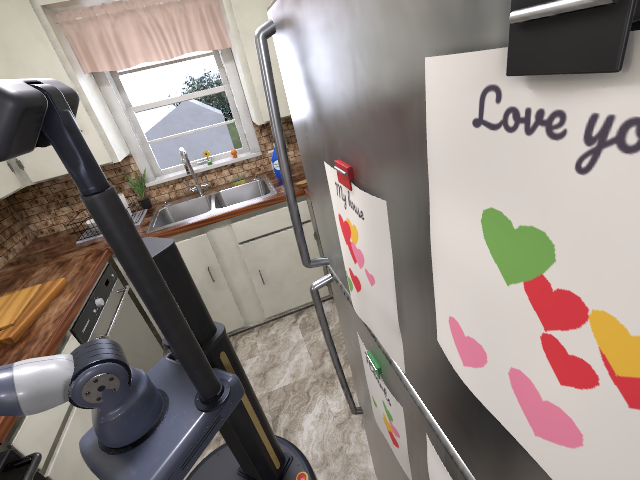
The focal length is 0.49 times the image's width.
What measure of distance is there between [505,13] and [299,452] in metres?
1.495

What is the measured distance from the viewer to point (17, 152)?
0.452m

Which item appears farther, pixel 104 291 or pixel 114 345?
pixel 104 291

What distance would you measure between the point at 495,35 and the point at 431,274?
19.6 centimetres

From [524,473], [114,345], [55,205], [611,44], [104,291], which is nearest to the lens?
[611,44]

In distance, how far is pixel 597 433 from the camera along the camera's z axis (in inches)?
6.63

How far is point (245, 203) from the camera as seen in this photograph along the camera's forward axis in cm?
199.6

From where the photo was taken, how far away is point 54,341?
117.2 cm

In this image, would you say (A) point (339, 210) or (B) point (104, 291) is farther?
(B) point (104, 291)

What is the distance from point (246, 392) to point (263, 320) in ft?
4.463

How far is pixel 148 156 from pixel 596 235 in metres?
2.620

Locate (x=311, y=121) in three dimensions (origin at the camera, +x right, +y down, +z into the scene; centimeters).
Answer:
(-1.4, -19.2, 52.7)

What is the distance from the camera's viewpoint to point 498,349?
22.9 centimetres

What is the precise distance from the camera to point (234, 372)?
96.4 cm

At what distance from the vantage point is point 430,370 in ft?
1.251

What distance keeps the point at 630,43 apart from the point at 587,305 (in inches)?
4.22

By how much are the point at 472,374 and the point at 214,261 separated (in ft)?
6.362

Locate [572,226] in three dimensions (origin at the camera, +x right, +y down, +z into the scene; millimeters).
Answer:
(114, -6, 147)

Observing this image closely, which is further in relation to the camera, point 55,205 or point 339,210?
point 55,205

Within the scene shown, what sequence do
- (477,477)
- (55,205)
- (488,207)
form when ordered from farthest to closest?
(55,205), (477,477), (488,207)

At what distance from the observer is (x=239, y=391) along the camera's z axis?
2.786 feet

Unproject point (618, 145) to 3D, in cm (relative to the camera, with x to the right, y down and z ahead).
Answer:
(10.9, -3.4, 11.8)

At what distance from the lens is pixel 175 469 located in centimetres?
69.0
